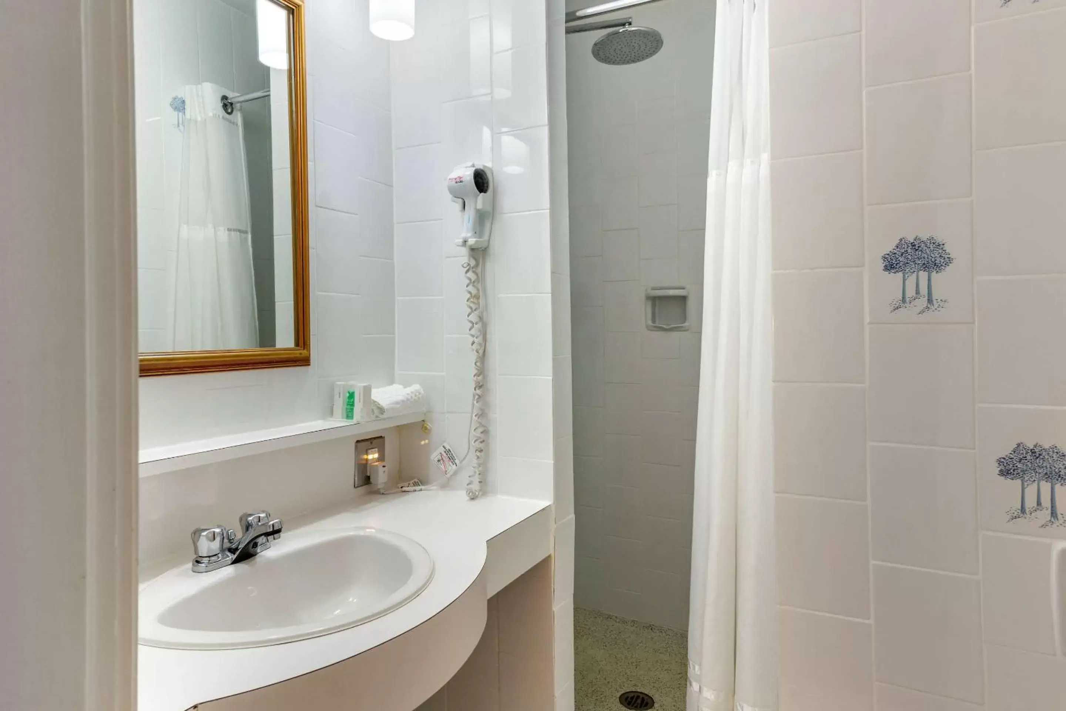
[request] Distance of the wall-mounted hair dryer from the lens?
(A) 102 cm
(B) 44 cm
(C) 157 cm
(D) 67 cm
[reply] (C) 157 cm
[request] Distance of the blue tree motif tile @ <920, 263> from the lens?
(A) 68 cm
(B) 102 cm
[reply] (B) 102 cm
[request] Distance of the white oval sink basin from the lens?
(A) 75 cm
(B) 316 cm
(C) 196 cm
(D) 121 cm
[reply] (D) 121 cm
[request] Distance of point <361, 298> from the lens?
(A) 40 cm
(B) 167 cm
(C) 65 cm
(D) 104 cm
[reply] (B) 167 cm
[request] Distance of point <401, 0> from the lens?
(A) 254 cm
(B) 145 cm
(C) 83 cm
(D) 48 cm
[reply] (B) 145 cm
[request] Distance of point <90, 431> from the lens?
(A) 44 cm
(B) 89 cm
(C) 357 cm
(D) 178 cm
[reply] (A) 44 cm
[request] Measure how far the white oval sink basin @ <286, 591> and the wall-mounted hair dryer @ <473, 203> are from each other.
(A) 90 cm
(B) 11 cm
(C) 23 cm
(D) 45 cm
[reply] (A) 90 cm
